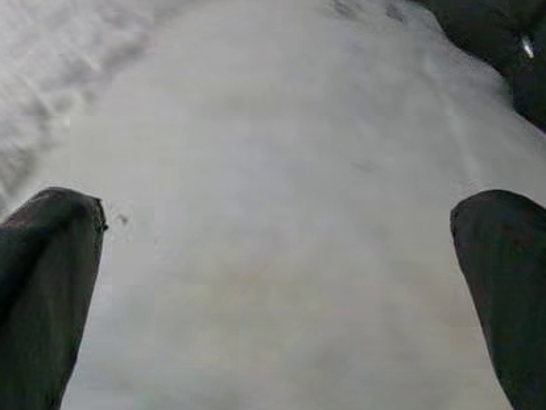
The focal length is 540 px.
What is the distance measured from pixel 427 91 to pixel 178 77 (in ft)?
0.422

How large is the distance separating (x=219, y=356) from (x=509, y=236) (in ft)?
0.341

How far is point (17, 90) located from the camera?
1.909 ft

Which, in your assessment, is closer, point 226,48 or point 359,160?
point 359,160

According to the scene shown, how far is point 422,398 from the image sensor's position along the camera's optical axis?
15.2cm

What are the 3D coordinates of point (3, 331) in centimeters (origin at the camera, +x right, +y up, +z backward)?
(-3.1, -1.5, -6.1)

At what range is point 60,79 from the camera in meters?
0.621

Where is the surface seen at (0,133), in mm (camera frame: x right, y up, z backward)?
(-264, 69, -505)

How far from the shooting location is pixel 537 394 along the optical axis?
0.082 meters

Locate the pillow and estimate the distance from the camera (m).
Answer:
[265,260], 0.186 m

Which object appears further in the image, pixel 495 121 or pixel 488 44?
pixel 488 44

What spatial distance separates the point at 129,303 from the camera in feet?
0.595

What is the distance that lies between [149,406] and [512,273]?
0.117m

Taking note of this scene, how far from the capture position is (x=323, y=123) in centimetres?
24.7

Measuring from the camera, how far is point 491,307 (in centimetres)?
9.4

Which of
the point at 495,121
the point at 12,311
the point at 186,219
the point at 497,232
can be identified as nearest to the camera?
the point at 12,311

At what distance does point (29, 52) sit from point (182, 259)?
23.35 inches

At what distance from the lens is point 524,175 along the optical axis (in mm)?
234
